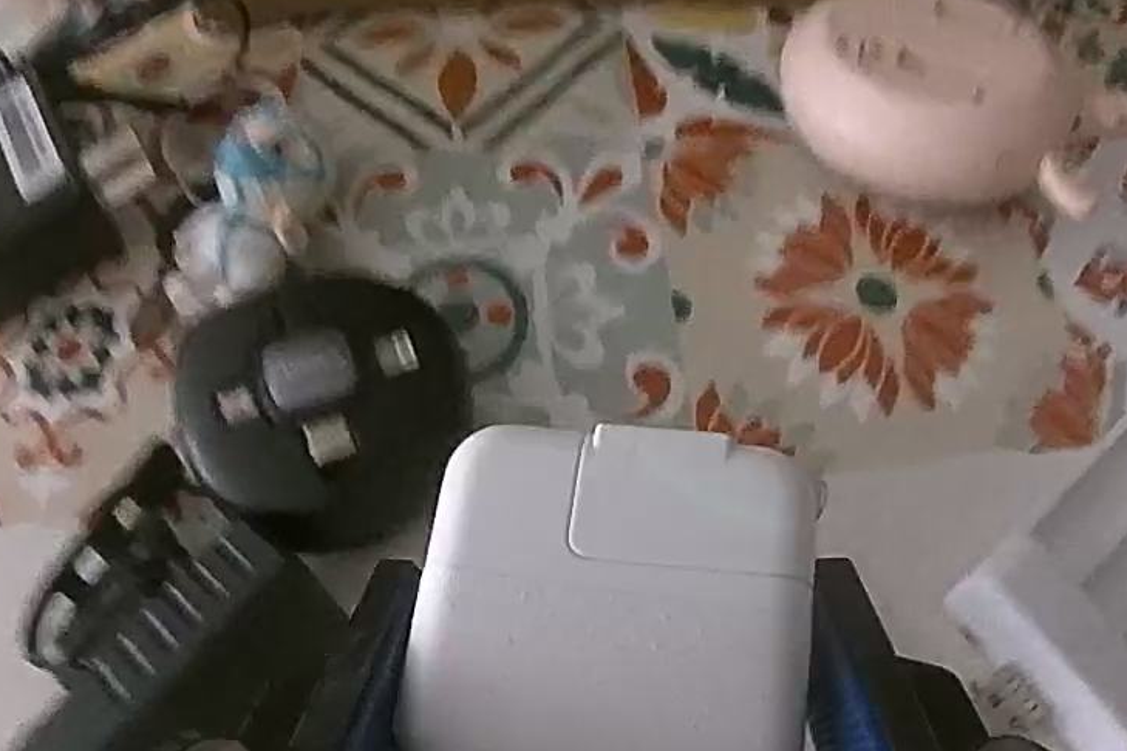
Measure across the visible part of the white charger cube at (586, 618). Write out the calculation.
Physical size ≈ 4.0 cm
Opposite edges: (416, 601), (809, 642)
Size in pixels = √((809 − 416)² + (642 − 601)²) = 395 px
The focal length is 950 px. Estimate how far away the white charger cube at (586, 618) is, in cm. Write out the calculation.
Depth = focal length × physical size ÷ size in pixels = 950 × 4.0 ÷ 395 = 9.6 cm
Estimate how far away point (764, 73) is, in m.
0.248
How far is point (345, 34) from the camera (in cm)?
25.4
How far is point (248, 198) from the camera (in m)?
0.191
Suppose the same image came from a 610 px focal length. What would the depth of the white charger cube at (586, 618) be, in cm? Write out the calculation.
Depth = focal length × physical size ÷ size in pixels = 610 × 4.0 ÷ 395 = 6.2 cm
